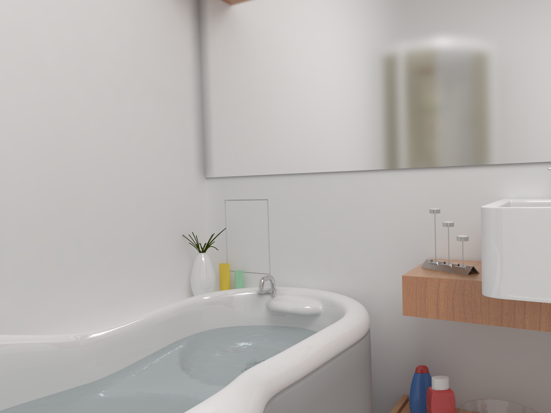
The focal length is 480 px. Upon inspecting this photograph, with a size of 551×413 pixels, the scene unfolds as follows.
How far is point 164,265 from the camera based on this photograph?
2.03 meters

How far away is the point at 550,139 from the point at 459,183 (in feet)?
1.01

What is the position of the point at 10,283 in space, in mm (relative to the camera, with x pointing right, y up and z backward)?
(-812, -237, -1462)

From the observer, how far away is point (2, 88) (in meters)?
1.45

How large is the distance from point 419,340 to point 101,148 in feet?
4.53

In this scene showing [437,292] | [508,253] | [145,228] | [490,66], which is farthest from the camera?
[145,228]

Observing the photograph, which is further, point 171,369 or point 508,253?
point 171,369

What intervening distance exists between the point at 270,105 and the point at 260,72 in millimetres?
155

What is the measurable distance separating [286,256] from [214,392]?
83 centimetres

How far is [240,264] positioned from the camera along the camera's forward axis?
219 cm

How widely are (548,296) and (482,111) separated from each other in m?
0.77

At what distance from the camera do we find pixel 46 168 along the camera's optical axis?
157 centimetres

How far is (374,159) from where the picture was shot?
1.83 metres

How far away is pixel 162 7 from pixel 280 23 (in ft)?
1.66

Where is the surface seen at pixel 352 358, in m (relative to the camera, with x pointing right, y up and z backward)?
(0.23, -0.45, -1.42)

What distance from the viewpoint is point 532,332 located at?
1.59 m

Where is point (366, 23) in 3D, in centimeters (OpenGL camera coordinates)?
(35, 70, -182)

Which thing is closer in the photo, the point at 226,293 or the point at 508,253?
the point at 508,253

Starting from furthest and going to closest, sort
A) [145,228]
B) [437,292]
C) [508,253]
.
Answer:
[145,228]
[437,292]
[508,253]

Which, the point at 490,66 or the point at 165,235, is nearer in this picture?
the point at 490,66

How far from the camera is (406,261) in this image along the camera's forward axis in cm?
180

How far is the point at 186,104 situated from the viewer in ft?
7.08

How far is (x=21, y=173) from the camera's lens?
1.49m
